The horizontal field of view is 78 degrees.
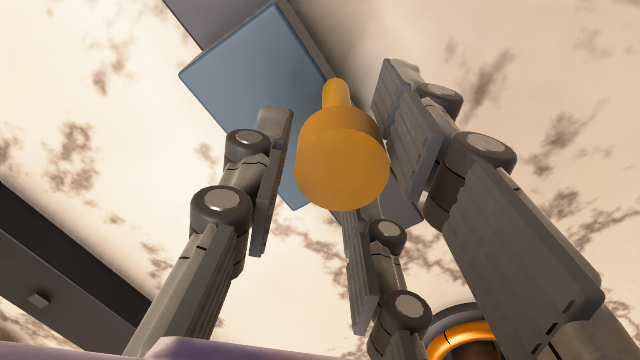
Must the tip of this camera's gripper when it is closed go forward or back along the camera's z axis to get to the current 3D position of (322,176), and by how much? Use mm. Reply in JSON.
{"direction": "back", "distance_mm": 30}

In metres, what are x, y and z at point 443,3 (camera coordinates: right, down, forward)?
(0.062, -0.089, 0.200)

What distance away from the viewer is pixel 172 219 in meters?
0.27

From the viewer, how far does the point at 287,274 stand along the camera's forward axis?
0.30m

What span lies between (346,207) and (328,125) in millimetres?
27

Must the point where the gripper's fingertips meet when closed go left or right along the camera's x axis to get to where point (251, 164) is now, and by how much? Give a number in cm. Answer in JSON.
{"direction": "left", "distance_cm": 2.2}

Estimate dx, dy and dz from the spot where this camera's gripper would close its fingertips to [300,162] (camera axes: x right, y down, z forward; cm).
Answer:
(-0.8, 0.2, -3.2)

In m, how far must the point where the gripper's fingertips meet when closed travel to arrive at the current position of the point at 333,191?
0.03

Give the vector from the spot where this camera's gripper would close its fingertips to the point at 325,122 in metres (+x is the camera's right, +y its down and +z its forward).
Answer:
(0.000, -0.010, -0.032)

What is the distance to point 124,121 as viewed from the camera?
235 millimetres

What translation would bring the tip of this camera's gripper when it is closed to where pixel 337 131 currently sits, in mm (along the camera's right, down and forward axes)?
(3, -7, -37)

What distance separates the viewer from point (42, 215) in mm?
270

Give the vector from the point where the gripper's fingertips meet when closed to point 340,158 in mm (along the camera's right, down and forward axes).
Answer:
(4, 0, -33)

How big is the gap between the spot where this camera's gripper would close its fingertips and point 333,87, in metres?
0.04

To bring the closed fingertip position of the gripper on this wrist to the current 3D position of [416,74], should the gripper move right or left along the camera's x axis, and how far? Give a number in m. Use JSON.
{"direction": "right", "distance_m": 0.031}

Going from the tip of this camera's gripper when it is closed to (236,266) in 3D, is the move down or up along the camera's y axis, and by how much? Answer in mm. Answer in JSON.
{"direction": "down", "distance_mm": 29}

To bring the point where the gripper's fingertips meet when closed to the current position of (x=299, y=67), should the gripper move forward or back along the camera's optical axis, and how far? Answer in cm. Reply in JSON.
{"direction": "forward", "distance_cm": 2.5}

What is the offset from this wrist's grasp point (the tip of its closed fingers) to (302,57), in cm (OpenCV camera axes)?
(-0.9, -4.6, 2.3)

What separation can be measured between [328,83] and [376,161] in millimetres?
69
